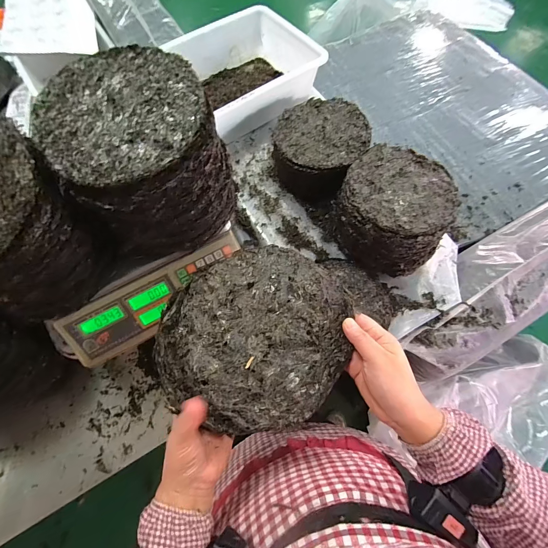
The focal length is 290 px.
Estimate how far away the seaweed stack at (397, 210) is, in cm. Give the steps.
Edge pixels: (395, 146), (395, 277)
True size: about 25.4 cm
Apparent size = 277 - 146 = 131 px
Distance = focal length * true size / apparent size = 290 * 25.4 / 131 = 56.2 cm
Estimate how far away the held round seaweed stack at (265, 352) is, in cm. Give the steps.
Edge pixels: (153, 347), (352, 347)
True size: about 22.9 cm
Apparent size = 352 - 153 = 199 px
Distance = focal length * true size / apparent size = 290 * 22.9 / 199 = 33.4 cm
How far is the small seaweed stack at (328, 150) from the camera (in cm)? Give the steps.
Edge pixels: (313, 98), (313, 203)
True size: about 23.2 cm
Apparent size = 203 - 98 = 105 px
Distance = focal length * true size / apparent size = 290 * 23.2 / 105 = 64.1 cm
